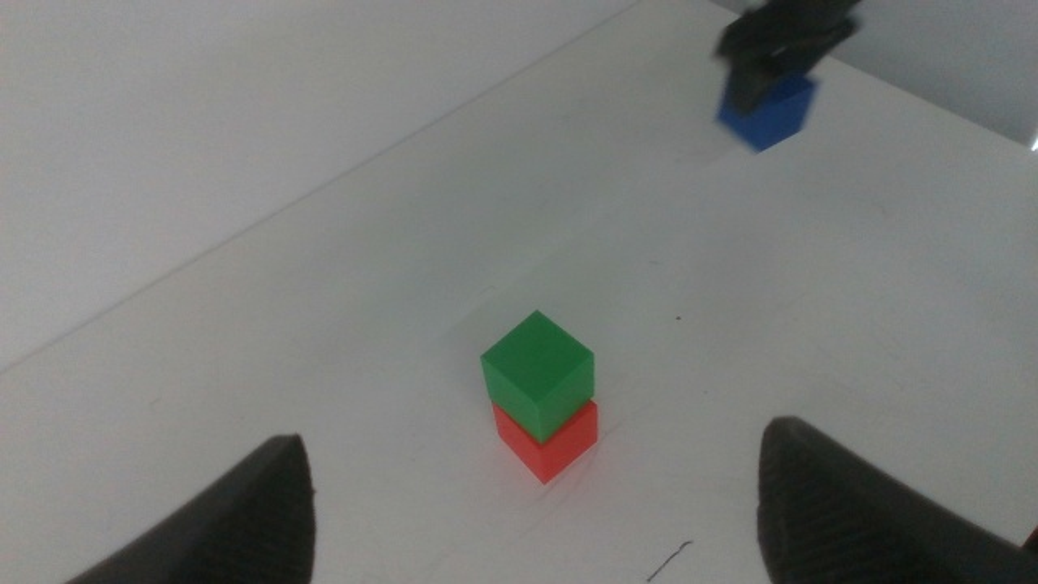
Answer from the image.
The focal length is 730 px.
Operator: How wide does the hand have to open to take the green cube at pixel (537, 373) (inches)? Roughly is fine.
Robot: About 3 in.
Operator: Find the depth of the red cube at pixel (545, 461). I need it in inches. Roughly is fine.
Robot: About 19 in.
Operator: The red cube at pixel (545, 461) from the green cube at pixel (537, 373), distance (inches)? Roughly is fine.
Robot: About 3 in.
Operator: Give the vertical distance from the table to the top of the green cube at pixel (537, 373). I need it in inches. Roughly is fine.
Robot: About 4 in.
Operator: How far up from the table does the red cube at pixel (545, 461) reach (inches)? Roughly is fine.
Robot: About 2 in.
